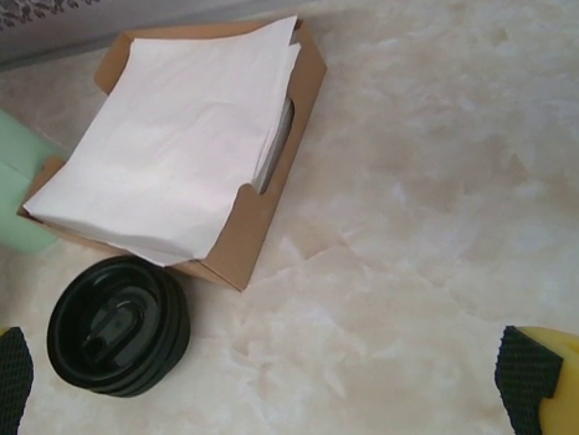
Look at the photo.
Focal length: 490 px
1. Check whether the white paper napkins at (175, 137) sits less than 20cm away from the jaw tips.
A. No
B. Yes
A
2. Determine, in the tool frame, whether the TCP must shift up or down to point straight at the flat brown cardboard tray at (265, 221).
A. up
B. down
B
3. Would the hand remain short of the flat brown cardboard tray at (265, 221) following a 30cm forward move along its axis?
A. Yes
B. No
B
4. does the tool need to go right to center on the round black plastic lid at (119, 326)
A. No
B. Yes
A
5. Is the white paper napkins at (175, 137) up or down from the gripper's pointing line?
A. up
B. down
B
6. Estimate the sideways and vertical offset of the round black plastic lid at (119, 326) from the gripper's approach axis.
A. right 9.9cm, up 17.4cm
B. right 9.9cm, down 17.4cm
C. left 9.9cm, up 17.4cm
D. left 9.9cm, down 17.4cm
D
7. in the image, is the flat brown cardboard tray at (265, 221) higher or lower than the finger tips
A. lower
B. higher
B
